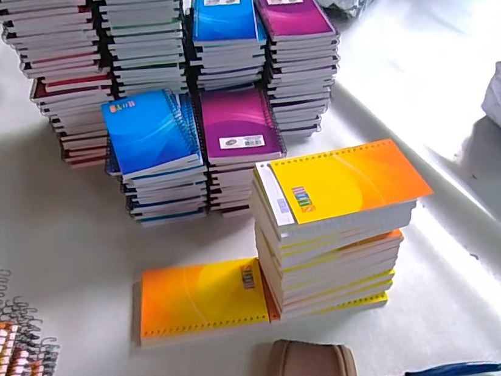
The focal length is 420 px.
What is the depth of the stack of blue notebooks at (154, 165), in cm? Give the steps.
Endpoints: (138, 94), (170, 222)
True size ≈ 16.3 cm
Apparent size = √((170 − 138)² + (222 − 94)²) = 132 px
Distance from the camera = focal length × true size ÷ apparent size = 420 × 16.3 ÷ 132 = 51.9 cm
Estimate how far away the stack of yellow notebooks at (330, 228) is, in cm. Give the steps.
Endpoints: (254, 225), (432, 193)
True size ≈ 18.5 cm
Apparent size = √((432 − 254)² + (225 − 193)²) = 181 px
Distance from the camera = focal length × true size ÷ apparent size = 420 × 18.5 ÷ 181 = 42.9 cm
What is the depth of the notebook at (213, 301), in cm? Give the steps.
Endpoints: (140, 309), (264, 292)
True size ≈ 13.6 cm
Apparent size = √((264 − 140)² + (309 − 292)²) = 125 px
Distance from the camera = focal length × true size ÷ apparent size = 420 × 13.6 ÷ 125 = 45.7 cm
